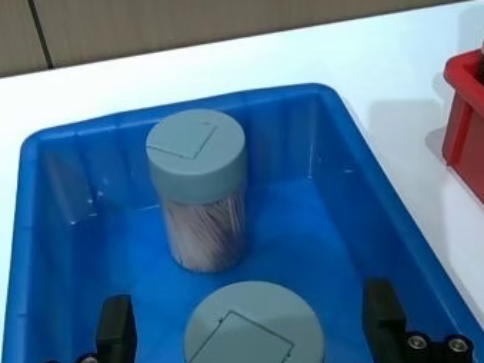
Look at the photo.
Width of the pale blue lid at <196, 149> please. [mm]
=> 46 mm.
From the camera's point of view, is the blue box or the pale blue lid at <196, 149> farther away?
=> The blue box.
